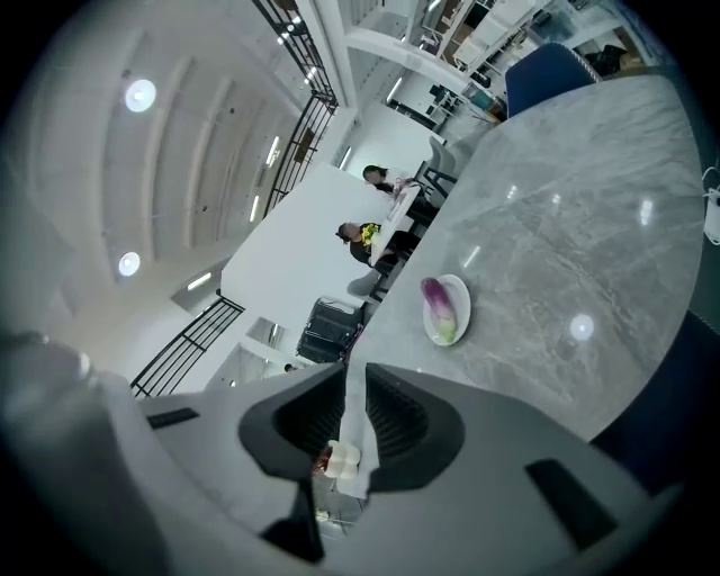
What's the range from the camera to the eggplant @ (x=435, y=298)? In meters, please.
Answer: Approx. 0.343 m.
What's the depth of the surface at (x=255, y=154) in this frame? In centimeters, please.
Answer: Approx. 529.5 cm.
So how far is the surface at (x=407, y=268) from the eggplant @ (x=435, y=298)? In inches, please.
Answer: Approx. 13.6 in.
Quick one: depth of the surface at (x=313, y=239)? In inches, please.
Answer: Approx. 126.7 in.
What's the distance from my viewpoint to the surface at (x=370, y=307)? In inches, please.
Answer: Approx. 141.0 in.
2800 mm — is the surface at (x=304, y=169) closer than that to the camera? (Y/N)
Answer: N.
